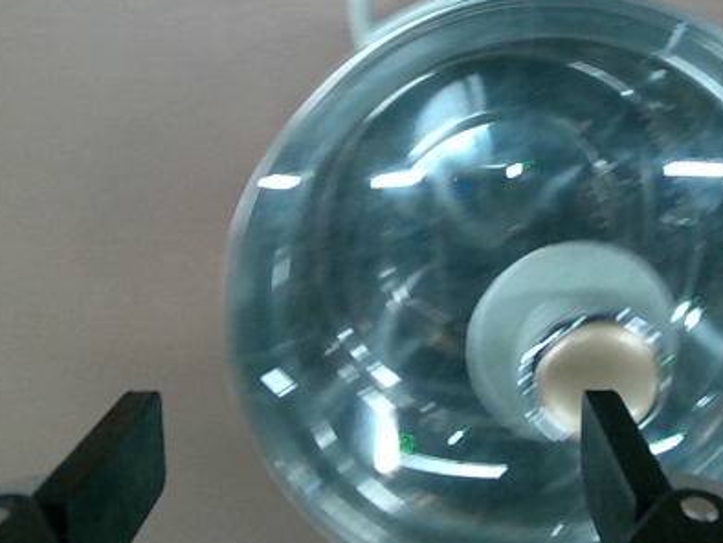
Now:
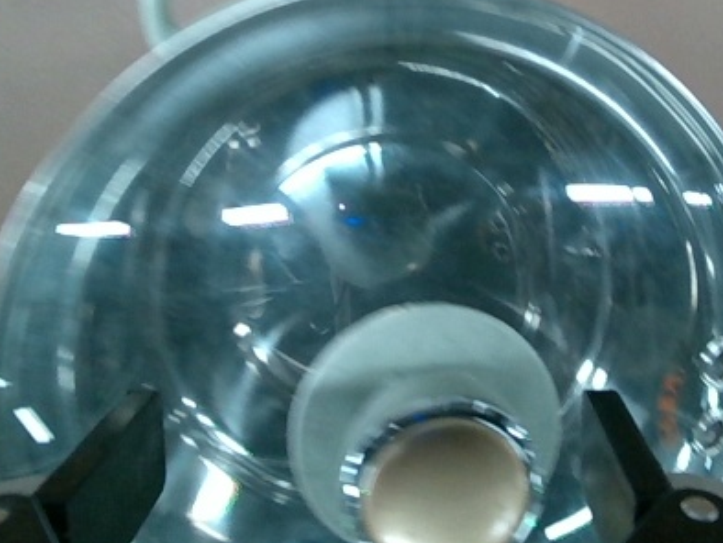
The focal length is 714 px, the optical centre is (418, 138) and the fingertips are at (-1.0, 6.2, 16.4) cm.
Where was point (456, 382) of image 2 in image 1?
[601, 297]
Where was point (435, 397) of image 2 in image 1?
[588, 307]
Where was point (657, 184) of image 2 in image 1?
out of view
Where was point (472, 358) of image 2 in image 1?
[611, 281]
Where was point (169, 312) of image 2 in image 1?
[332, 265]
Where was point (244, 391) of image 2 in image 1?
[390, 332]
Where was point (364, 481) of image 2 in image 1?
[538, 367]
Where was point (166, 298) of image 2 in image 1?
[329, 253]
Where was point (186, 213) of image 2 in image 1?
[345, 180]
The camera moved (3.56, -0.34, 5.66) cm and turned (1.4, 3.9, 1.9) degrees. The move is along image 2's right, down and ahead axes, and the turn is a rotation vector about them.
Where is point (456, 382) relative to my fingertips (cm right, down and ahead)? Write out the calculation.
Same point in image 1: (601, 297)
Lens distortion: small
Without the rotation = (601, 297) rotated by (-1.4, -3.9, -1.9) degrees = (556, 308)
Shift in x = 556 − 456 = 100 px
Pixels from centre = 556 − 418 = 138 px
Depth = (focal length × move right − pixels from centre × move ahead) / shift = (714 × 3.56 − 138 × 5.66) / 100 = (2541.84 − 781.08) / 100 = 1760.76 / 100 = 17.6 cm
Right of the camera = (x − centre x) × depth / focal length = (456 − 418) × 17.6 / 714 = 0.9 cm
Down from the camera = (y − centre y) × depth / focal length = (382 − 138) × 17.6 / 714 = 6.0 cm
Offset = (right, down, depth) − fingertips = (0.9, 6.0, 17.6) − (-1.0, 6.2, 16.4) = (1.9, -0.2, 1.2) cm
Is that point where the fingertips would close? maybe
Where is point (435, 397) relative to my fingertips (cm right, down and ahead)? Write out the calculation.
Same point in image 1: (588, 307)
Lens distortion: small
Without the rotation = (588, 307) rotated by (-1.4, -3.9, -1.9) degrees = (544, 318)
Shift in x = 544 − 435 = 109 px
Pixels from centre = 544 − 418 = 126 px
Depth = (focal length × move right − pixels from centre × move ahead) / shift = (714 × 3.56 − 126 × 5.66) / 109 = (2541.84 − 713.16) / 109 = 1828.68 / 109 = 16.8 cm
Right of the camera = (x − centre x) × depth / focal length = (435 − 418) × 16.8 / 714 = 0.4 cm
Down from the camera = (y − centre y) × depth / focal length = (397 − 138) × 16.8 / 714 = 6.1 cm
Offset = (right, down, depth) − fingertips = (0.4, 6.1, 16.8) − (-1.0, 6.2, 16.4) = (1.4, -0.1, 0.4) cm
Is that point where the fingertips would close? yes
